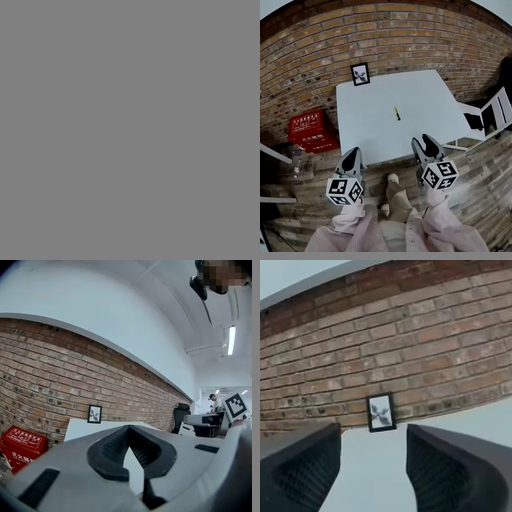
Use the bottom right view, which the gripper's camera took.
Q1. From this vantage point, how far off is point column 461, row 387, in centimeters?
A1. 66.5 cm

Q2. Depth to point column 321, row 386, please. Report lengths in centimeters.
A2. 77.4 cm

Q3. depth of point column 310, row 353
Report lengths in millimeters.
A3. 758 mm

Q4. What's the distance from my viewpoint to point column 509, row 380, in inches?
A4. 24.7 in

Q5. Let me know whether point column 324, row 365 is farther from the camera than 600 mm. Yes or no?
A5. Yes

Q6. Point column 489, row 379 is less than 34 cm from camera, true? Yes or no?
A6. No

